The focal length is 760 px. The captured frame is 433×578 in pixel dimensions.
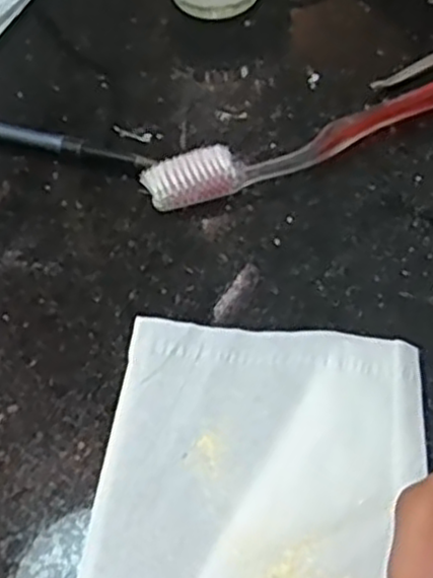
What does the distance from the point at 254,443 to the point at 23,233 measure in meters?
0.125

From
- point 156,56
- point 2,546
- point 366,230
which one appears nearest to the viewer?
point 2,546

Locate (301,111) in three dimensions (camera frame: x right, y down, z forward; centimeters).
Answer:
(3.8, -7.9, 32.9)

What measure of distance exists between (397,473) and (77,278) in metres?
0.134

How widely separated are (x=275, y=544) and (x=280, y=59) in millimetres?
214

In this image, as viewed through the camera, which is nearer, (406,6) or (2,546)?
(2,546)

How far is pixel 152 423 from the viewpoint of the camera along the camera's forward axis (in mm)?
257

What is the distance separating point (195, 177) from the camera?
298 mm

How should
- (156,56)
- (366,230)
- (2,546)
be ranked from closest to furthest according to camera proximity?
(2,546), (366,230), (156,56)

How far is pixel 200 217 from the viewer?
0.302 meters

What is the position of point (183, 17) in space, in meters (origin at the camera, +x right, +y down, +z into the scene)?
(-0.016, -0.134, 0.363)

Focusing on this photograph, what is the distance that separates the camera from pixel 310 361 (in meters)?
0.263

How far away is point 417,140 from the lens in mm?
317

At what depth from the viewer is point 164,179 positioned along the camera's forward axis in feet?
0.980

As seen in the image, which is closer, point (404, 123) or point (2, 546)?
point (2, 546)

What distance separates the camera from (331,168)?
0.310 metres

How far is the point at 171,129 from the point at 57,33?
0.089 meters

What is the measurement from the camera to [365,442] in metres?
0.248

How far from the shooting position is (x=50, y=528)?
24.4cm

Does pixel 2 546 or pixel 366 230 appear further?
pixel 366 230

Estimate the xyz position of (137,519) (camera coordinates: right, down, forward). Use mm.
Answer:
(-25, 71, 242)

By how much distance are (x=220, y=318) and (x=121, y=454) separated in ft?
0.195

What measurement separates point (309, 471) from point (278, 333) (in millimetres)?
50
